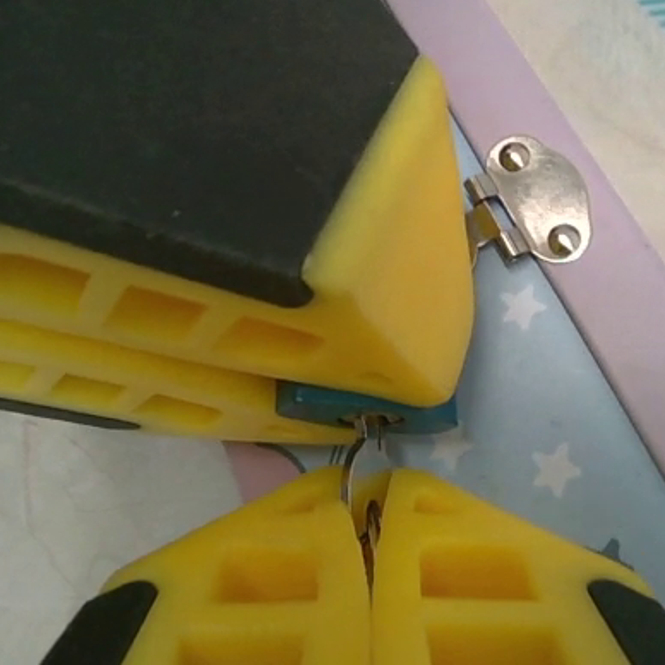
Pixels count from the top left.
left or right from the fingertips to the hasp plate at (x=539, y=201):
right
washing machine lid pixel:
not in this picture
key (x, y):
(x=364, y=446)
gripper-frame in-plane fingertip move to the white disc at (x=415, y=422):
not in this picture
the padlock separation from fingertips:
1.9 centimetres
